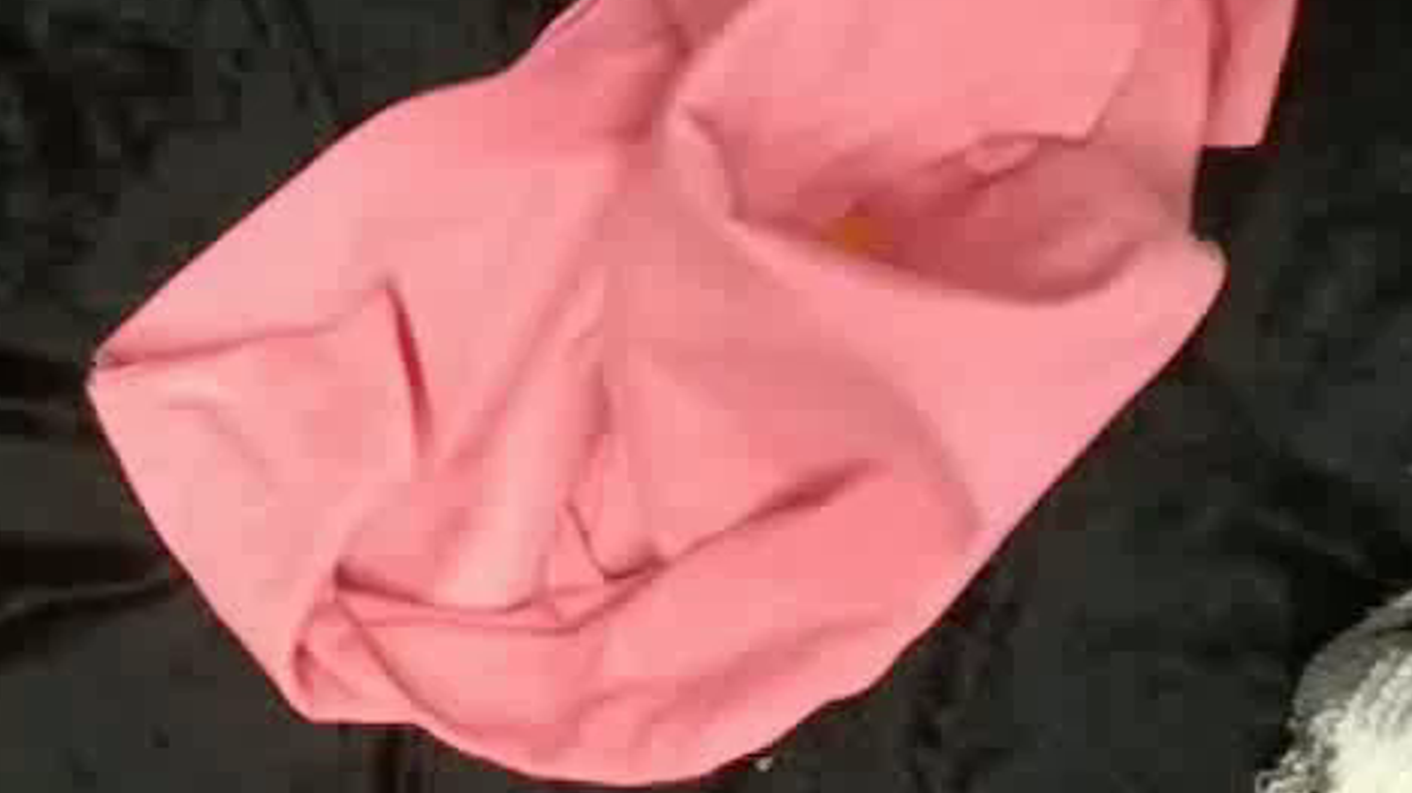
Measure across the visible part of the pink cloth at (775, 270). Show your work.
Real span ~ 15.5 cm
Opposite edges: (535, 47), (1027, 505)
Span in the image = sqrt((1027 - 535)**2 + (505 - 47)**2) = 672 px
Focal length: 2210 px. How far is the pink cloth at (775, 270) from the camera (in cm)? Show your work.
Distance = focal length * real span / span in the image = 2210 * 15.5 / 672 = 51.0 cm
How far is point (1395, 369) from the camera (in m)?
0.536
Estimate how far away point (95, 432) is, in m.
0.590
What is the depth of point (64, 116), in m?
0.557
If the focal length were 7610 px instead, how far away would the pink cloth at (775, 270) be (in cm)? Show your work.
Distance = focal length * real span / span in the image = 7610 * 15.5 / 672 = 175.5 cm
